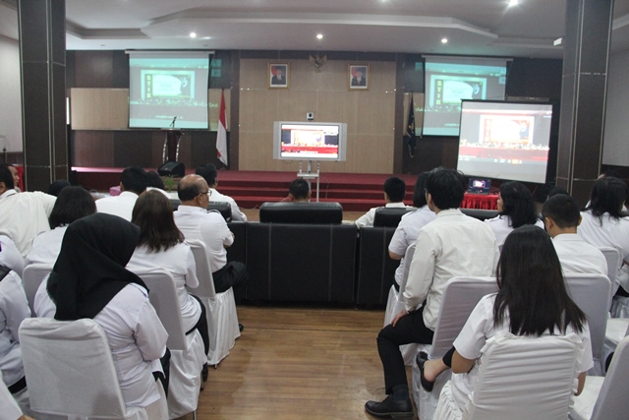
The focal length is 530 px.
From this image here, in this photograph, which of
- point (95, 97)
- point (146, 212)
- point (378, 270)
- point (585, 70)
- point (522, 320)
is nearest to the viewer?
point (522, 320)

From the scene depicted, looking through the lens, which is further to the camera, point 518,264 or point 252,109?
point 252,109

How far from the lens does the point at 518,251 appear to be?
165 centimetres

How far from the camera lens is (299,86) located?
1196 cm

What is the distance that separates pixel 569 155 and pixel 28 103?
6169 mm

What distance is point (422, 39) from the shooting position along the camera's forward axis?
1024cm

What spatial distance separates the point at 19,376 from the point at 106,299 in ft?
1.94

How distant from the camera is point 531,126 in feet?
26.7

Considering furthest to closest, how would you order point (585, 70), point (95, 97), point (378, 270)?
point (95, 97), point (585, 70), point (378, 270)

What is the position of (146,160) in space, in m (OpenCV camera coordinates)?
(-3.88, -1.14, 12.32)

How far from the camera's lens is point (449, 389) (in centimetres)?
201

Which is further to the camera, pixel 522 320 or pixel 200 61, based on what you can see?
pixel 200 61

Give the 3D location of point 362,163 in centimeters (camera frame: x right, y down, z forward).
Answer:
(109, -106, 1220)

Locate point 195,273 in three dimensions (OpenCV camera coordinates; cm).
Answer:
(-59, 31, 262)

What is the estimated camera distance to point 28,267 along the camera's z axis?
212 cm

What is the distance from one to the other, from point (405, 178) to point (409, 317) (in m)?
9.12

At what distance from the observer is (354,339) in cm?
369

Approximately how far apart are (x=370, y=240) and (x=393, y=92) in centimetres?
846

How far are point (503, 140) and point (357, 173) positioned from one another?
4224 mm

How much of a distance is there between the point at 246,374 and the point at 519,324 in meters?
1.91

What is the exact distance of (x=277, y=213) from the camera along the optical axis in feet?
13.5

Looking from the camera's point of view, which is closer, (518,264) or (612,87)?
(518,264)

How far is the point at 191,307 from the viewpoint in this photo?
107 inches
